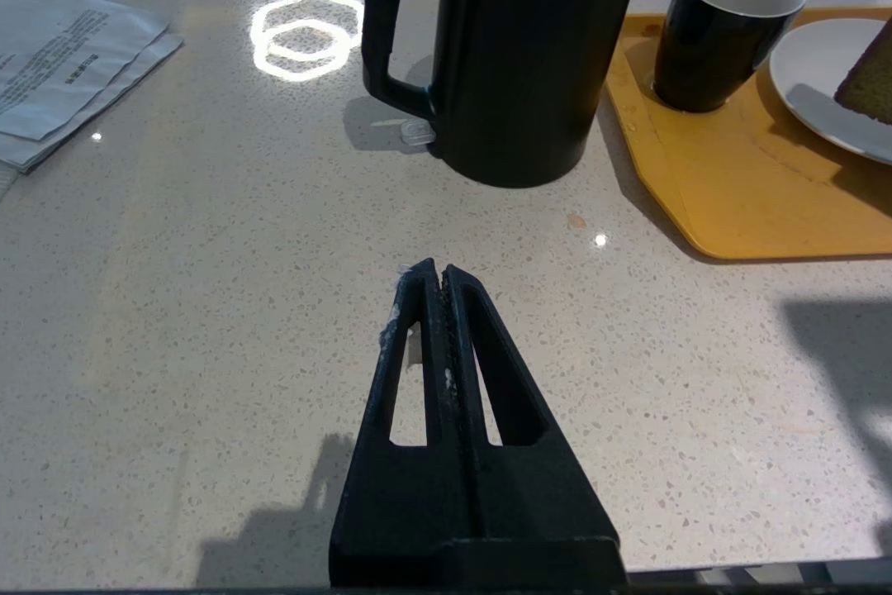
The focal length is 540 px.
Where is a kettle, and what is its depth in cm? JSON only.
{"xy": [508, 102], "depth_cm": 37.0}
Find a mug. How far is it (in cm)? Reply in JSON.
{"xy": [721, 35], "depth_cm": 40.2}
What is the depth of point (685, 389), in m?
0.340
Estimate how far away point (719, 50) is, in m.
0.413
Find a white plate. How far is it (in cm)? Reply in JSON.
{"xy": [820, 50], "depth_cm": 49.1}
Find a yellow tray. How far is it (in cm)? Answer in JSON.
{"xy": [769, 195], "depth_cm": 41.9}
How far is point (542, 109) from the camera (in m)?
0.374
